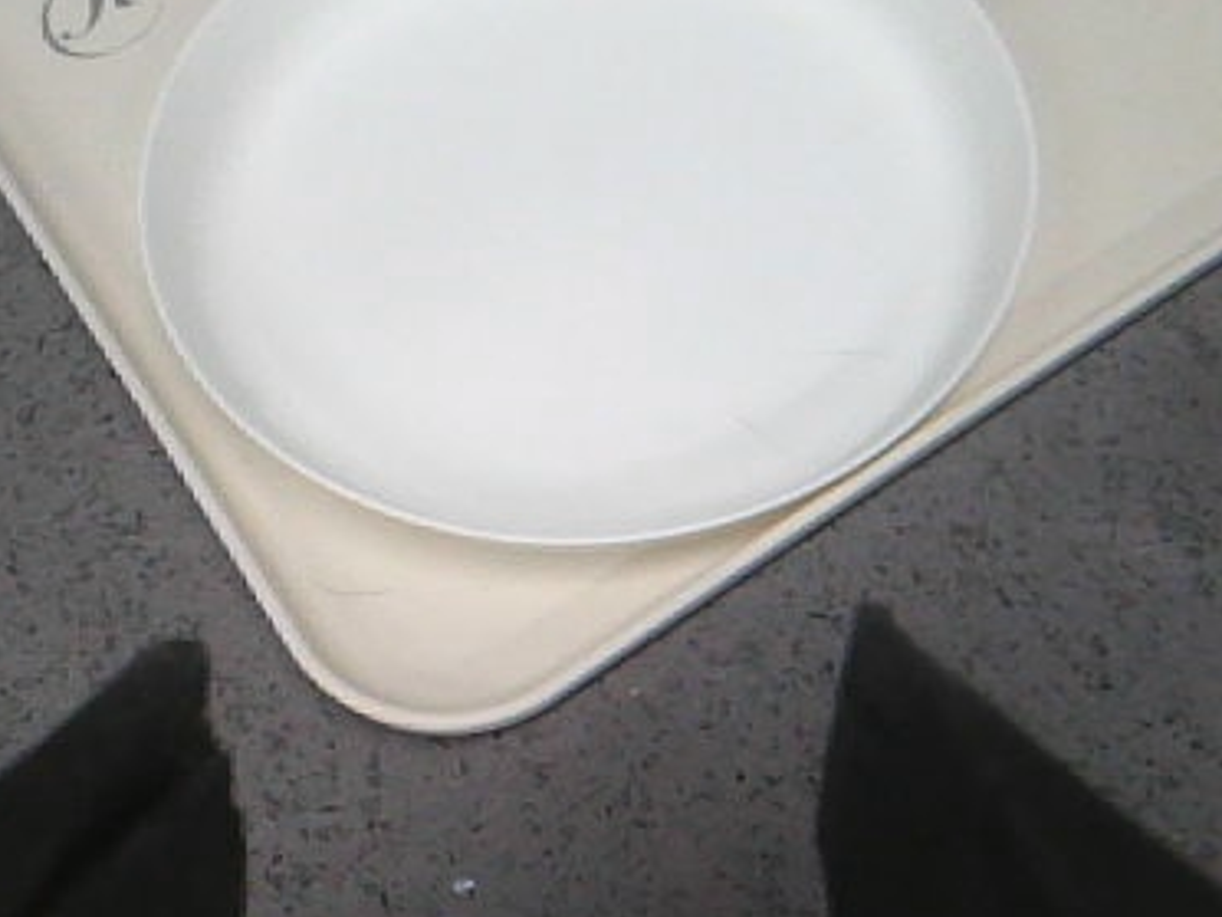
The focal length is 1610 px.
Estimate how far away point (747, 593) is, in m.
0.303
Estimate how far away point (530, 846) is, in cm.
28.0
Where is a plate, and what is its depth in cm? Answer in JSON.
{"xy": [589, 188], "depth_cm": 35.1}
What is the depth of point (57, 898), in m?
0.085
